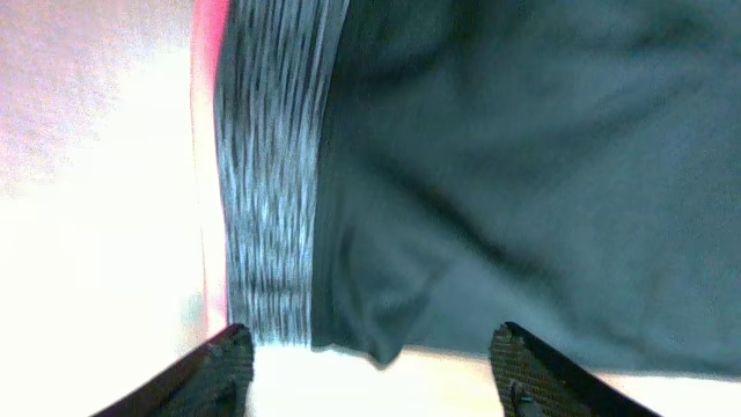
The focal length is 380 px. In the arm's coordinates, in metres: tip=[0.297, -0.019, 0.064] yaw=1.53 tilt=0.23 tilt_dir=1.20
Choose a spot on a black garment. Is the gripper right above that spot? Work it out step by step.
Black garment: at (528, 202)
Going straight down, the gripper lands at: (333, 198)
Error right in the image ~ 0.094 m
Error up in the image ~ -0.011 m
Image right, in the arm's axes = (cos(yaw), sin(yaw)) = (cos(1.53), sin(1.53)) = (0.041, 0.999)
Image up, in the arm's axes = (-sin(yaw), cos(yaw)) = (-0.999, 0.041)
Move = error right * image right + error up * image up = 0.094 * (0.041, 0.999) + (-0.011) * (-0.999, 0.041) = (0.015, 0.093) m
Goal = tip + move = (0.297, -0.019) + (0.015, 0.093) = (0.312, 0.074) m
Length of the move = sqrt(0.015**2 + 0.093**2) = 0.094 m
Lined up (within 0.02 m)? 0.094 >= 0.02, so no
